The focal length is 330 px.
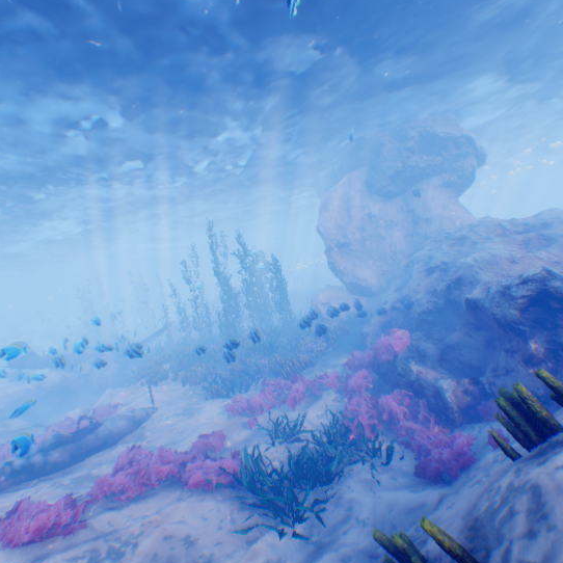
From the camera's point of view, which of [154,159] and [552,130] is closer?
[154,159]

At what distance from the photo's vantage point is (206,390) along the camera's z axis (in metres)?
16.5

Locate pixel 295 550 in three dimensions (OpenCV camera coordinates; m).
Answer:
(0.25, 4.82, 6.18)

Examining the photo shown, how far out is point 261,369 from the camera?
1660cm

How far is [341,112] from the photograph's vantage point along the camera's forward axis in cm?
1764

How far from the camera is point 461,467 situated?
21.8 feet

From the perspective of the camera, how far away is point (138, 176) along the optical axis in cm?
2141

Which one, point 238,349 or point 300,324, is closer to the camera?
point 300,324

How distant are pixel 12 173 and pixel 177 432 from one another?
16.4 meters

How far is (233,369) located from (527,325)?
13497mm

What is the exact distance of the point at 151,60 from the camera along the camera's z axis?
10886mm

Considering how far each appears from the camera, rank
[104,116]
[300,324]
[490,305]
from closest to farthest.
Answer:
[490,305] < [300,324] < [104,116]

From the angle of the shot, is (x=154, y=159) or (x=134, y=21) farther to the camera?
(x=154, y=159)

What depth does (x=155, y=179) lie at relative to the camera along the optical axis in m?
22.6

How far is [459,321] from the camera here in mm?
10753

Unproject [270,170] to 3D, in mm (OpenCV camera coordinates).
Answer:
(-876, -8695, 25675)

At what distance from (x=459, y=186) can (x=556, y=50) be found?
25.6 feet

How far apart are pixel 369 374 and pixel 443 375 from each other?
2888 mm

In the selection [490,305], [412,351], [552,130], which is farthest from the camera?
[552,130]

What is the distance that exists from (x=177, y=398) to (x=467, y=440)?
42.0 ft

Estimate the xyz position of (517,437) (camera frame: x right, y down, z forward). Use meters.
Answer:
(2.86, 1.88, 4.11)

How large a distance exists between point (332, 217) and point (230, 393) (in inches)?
500

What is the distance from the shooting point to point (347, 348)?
15441 millimetres
